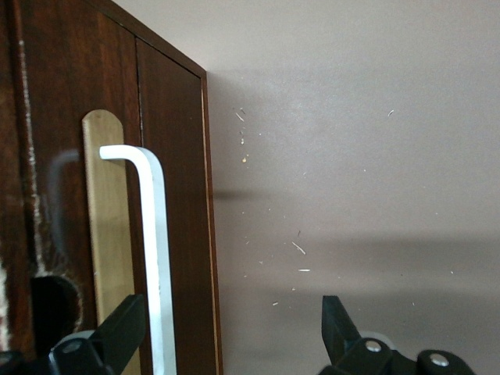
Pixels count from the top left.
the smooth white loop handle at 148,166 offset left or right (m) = left: 0.044
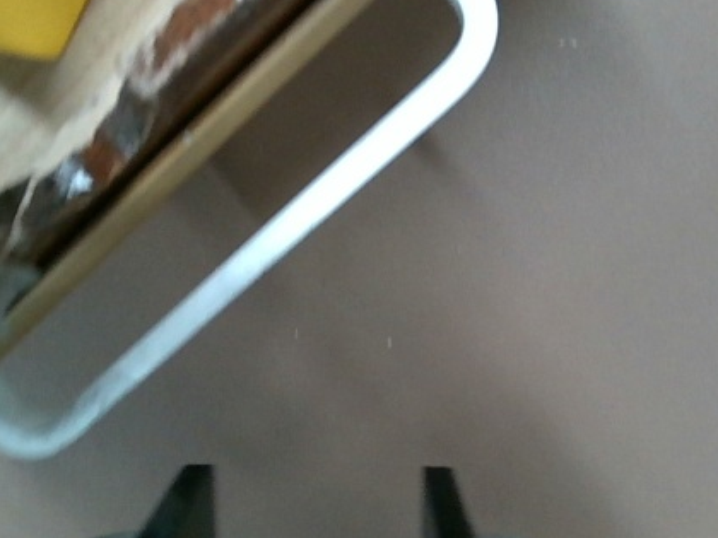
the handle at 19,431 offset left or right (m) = left: 0.076
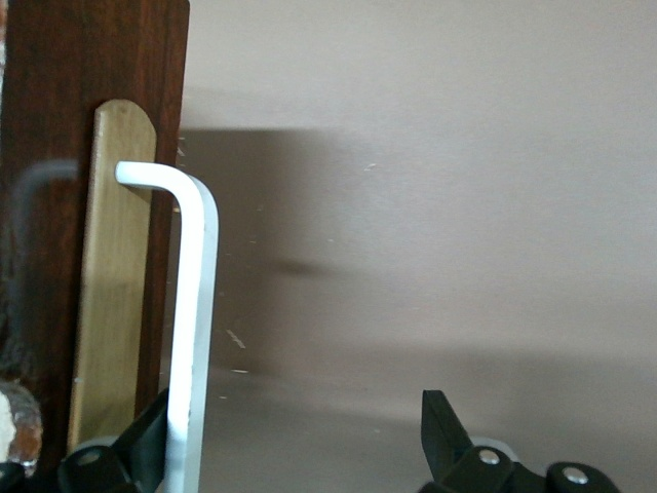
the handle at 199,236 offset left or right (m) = left: 0.031
